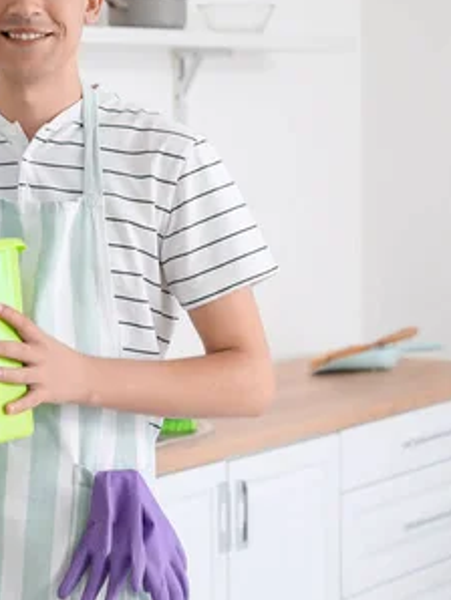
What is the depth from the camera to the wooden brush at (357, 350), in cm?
385.2
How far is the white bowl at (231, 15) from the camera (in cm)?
361.7
